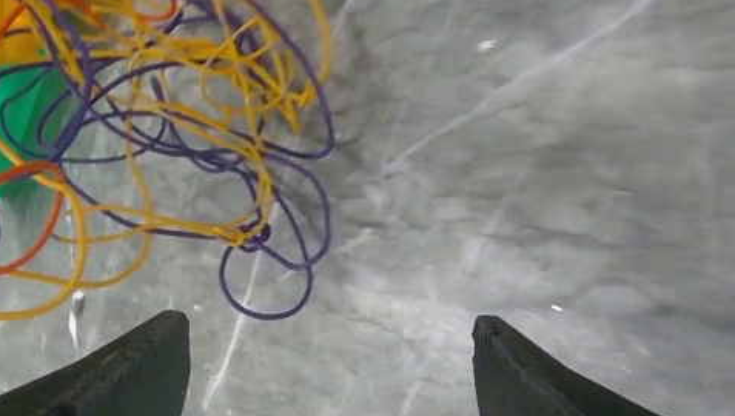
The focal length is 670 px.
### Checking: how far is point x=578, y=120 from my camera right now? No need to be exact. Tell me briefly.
172 millimetres, roughly.

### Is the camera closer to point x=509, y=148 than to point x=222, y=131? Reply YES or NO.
YES

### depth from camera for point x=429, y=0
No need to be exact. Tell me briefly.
Depth: 193 millimetres.

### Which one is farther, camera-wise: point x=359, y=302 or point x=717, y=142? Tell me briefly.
Point x=359, y=302, I'd say.

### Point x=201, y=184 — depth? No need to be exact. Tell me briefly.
The depth is 259 millimetres.

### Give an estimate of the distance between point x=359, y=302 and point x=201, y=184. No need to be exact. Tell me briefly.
They're about 84 millimetres apart.

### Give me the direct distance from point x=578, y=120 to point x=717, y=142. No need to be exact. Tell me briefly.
The distance is about 32 millimetres.

